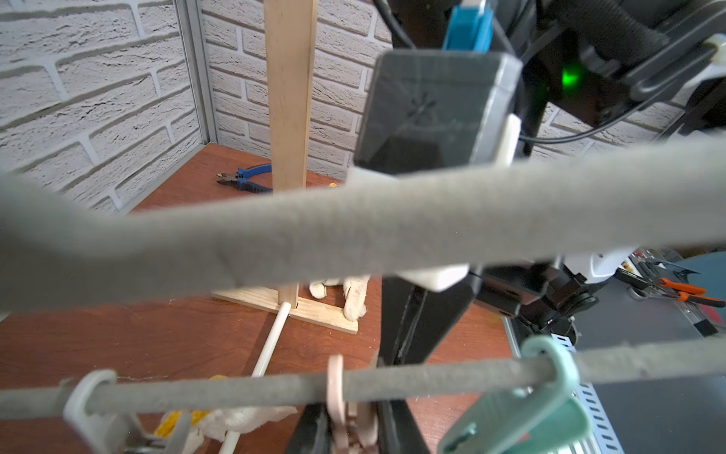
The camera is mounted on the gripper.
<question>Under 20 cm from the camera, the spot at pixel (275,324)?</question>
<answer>No.</answer>
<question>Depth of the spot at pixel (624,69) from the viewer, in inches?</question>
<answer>6</answer>
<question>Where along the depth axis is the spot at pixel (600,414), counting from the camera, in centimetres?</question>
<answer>40</answer>
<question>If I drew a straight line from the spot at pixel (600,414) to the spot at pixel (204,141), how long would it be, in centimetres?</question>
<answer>96</answer>
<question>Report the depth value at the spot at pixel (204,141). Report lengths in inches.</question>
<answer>26</answer>
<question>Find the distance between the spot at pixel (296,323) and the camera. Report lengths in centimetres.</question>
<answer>38</answer>
